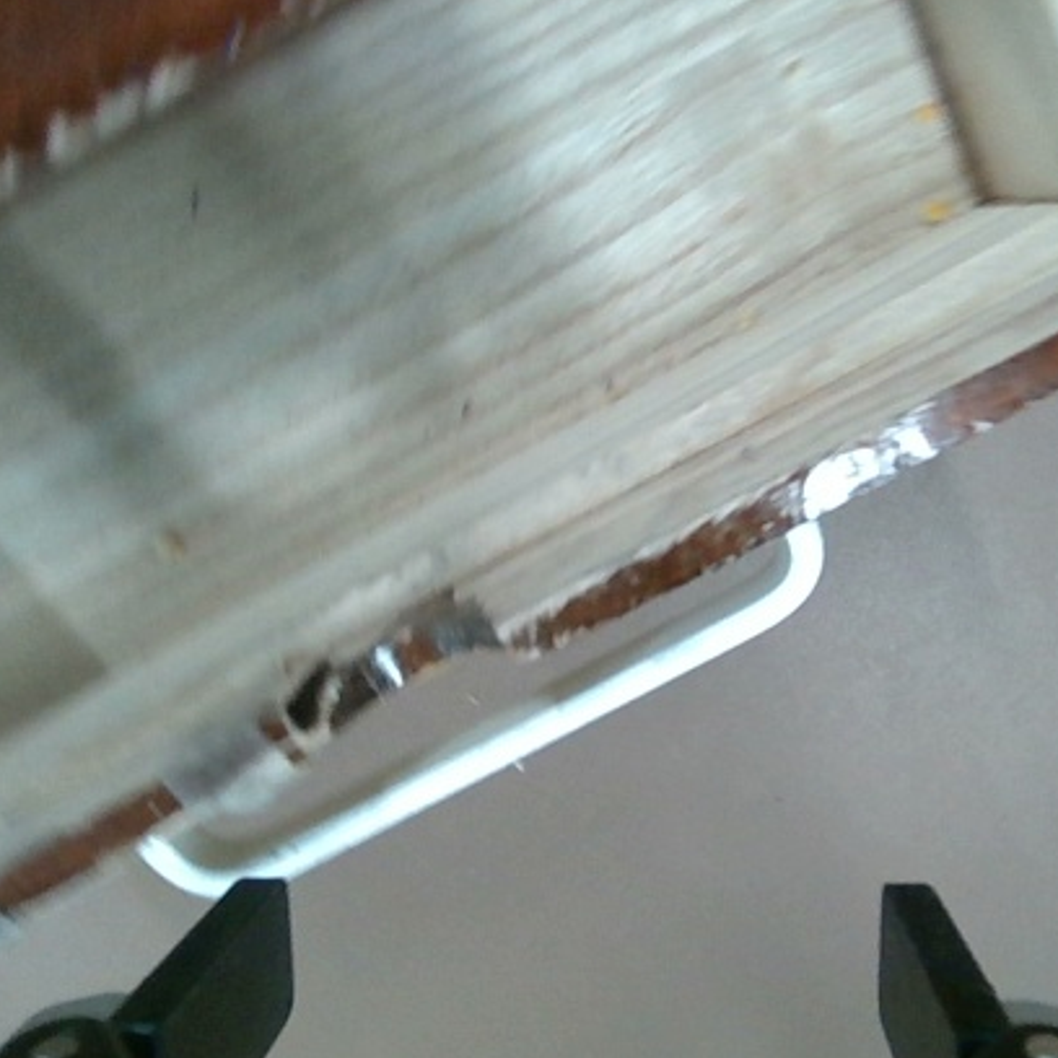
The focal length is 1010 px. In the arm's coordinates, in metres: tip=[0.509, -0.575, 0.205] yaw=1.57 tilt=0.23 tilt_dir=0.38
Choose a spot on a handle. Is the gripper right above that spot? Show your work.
Handle: pixel (509, 714)
Spot straight below the gripper: (574, 673)
Error right in the picture ≈ -0.015 m
Error up in the picture ≈ 0.007 m (measured in the arm's xy plane; from this camera angle, the point appears below the landing spot)
Picture right, in the arm's axes = (cos(yaw), sin(yaw)) = (cos(1.57), sin(1.57)) = (0.001, 1.000)
Picture up, in the arm's axes = (-sin(yaw), cos(yaw)) = (-1.000, 0.001)
Move = error right × picture right + error up × picture up = -0.015 × (0.001, 1.000) + 0.007 × (-1.000, 0.001) = (-0.007, -0.015) m
New position = tip + move = (0.509, -0.575) + (-0.007, -0.015) = (0.502, -0.590) m
Length of the move = √((-0.007)² + (-0.015)²) = 0.017 m
Lined up (within 0.02 m)? 0.017 < 0.02, so yes
